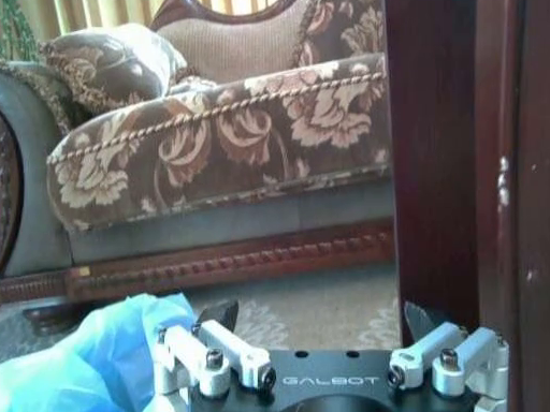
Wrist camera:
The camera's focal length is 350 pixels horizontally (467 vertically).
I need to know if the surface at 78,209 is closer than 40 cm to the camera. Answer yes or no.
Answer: no
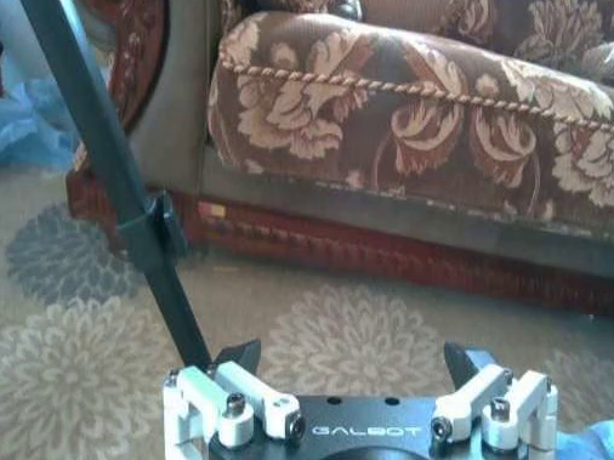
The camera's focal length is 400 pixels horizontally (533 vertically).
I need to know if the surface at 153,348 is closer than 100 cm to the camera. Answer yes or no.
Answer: yes
